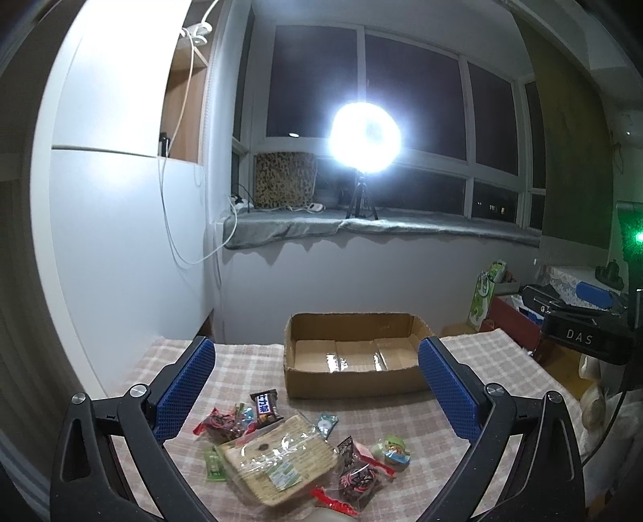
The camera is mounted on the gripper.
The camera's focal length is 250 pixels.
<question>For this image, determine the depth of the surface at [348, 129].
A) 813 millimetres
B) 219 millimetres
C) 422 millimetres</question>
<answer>A</answer>
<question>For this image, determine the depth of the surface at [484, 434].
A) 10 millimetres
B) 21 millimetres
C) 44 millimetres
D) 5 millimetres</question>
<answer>C</answer>
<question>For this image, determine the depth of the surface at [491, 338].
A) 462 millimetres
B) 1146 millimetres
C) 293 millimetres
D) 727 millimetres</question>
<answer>A</answer>
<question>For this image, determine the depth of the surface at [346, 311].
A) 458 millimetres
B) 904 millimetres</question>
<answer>B</answer>
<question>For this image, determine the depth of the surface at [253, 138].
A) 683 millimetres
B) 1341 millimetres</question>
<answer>B</answer>
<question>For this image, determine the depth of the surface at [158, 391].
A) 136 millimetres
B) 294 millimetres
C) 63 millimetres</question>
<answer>C</answer>
